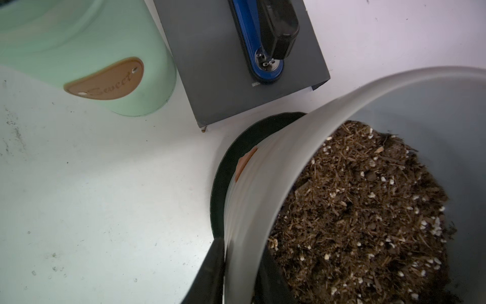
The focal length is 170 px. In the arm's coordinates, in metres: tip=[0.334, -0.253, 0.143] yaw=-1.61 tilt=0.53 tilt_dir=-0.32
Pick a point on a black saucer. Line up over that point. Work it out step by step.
Black saucer: pixel (228, 174)
Going straight down, the gripper lands at: (240, 246)
Gap right in the picture ~ 0.006 m, after correcting for the viewing angle (in raw pixels, the point is left of the landing spot)
Gap up in the picture ~ 0.026 m
Picture right, in the arm's axes = (cos(yaw), sin(yaw)) = (cos(-1.61), sin(-1.61)) = (-0.039, -0.999)
Picture up, in the arm's axes = (-sin(yaw), cos(yaw)) = (0.999, -0.039)
Move = gap right * picture right + gap up * picture up = 0.006 * (-0.039, -0.999) + 0.026 * (0.999, -0.039) = (0.026, -0.007) m
Target = tip + move = (0.334, -0.253) + (0.026, -0.007) = (0.360, -0.260) m
Length of the move = sqrt(0.026**2 + (-0.007)**2) = 0.027 m
Already lined up (within 0.02 m)? 0.027 >= 0.02, so no
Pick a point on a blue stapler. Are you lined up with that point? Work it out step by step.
Blue stapler: pixel (265, 39)
Going straight down, the gripper lands at: (240, 246)
Gap right in the picture ~ 0.032 m
Gap up in the picture ~ 0.147 m
Picture right, in the arm's axes = (cos(yaw), sin(yaw)) = (cos(-1.61), sin(-1.61)) = (-0.039, -0.999)
Picture up, in the arm's axes = (-sin(yaw), cos(yaw)) = (0.999, -0.039)
Move = gap right * picture right + gap up * picture up = 0.032 * (-0.039, -0.999) + 0.147 * (0.999, -0.039) = (0.146, -0.038) m
Target = tip + move = (0.334, -0.253) + (0.146, -0.038) = (0.480, -0.291) m
Length of the move = sqrt(0.146**2 + (-0.038)**2) = 0.151 m
Lined up (within 0.02 m)? 0.151 >= 0.02, so no
